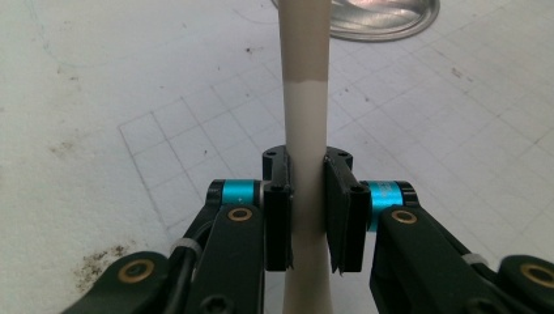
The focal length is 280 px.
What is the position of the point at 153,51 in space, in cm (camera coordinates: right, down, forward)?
(-8.7, -7.4, 19.7)

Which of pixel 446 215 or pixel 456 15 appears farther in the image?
pixel 456 15

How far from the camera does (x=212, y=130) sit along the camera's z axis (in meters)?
0.163

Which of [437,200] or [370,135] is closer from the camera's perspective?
[437,200]

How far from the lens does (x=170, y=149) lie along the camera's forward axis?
6.07 inches

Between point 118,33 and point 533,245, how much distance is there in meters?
0.282

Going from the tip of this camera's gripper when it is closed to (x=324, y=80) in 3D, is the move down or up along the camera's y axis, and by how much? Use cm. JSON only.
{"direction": "up", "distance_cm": 3.0}

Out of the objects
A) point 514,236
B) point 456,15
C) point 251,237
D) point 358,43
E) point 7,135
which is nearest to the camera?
point 251,237

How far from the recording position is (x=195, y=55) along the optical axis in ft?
0.645

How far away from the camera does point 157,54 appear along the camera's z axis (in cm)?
19.6

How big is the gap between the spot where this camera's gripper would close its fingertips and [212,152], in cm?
6.1

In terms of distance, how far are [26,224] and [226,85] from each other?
124 mm

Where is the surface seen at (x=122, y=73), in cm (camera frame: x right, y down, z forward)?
(-10.1, -5.4, 18.4)

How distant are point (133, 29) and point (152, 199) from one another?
14.4 cm

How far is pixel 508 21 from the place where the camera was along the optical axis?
9.20 inches

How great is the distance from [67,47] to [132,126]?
0.093 meters

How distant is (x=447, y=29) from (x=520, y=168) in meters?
0.128

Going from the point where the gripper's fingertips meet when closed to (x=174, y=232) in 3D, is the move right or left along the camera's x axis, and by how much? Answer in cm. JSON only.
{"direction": "left", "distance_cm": 5.7}

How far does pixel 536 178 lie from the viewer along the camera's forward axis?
15.3cm

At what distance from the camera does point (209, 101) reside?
17.4 cm

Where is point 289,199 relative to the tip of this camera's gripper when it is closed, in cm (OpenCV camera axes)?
(-0.6, 0.4, -3.7)

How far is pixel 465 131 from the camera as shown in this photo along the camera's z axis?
0.168 meters

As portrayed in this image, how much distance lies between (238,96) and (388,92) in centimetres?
9.7

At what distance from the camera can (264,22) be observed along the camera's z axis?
22.0 centimetres

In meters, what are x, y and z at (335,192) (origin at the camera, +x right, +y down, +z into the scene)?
(0.017, 0.010, 0.082)

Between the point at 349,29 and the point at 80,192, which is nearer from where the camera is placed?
the point at 80,192

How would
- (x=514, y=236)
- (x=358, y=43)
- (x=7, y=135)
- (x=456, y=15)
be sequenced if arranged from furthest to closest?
(x=456, y=15) → (x=358, y=43) → (x=7, y=135) → (x=514, y=236)
